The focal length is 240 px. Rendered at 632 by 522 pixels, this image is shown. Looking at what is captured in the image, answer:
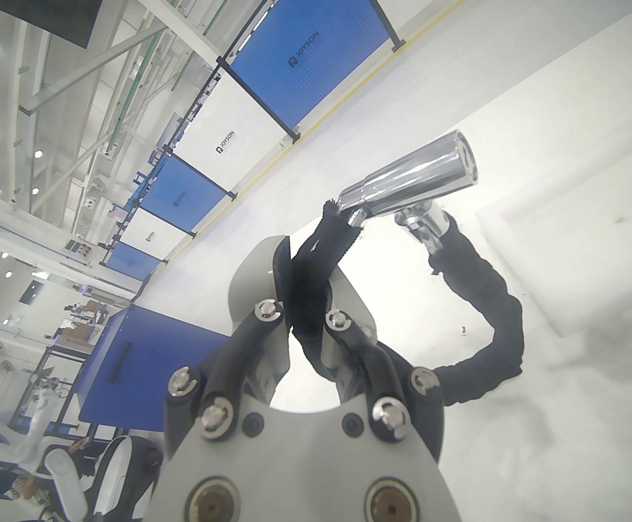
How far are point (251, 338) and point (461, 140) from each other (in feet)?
0.313

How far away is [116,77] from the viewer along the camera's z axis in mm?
3660

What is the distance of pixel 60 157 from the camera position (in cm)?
431.9

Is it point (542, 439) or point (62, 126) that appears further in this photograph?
point (62, 126)

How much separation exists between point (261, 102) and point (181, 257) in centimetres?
336.9

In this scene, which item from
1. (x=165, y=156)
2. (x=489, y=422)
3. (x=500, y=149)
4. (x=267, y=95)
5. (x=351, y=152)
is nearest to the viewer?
(x=489, y=422)

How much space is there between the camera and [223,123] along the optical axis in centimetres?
298.6

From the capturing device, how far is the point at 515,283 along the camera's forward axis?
0.268 meters

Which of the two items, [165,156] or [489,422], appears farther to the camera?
[165,156]

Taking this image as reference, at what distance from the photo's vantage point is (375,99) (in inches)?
83.08

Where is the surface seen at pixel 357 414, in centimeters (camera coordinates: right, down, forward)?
(1.3, 4.1, 6.2)

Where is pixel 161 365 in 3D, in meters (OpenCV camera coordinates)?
(-0.579, 0.413, 0.914)

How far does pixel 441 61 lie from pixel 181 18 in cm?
259.9

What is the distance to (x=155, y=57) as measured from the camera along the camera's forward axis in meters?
3.562

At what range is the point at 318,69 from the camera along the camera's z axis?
251.2 cm

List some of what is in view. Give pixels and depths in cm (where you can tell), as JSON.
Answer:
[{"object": "black sleeve", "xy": [487, 317]}, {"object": "chrome cylinder", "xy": [415, 180], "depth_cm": 7.8}]

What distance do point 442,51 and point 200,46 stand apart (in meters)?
2.442

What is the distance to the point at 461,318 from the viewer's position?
0.961ft
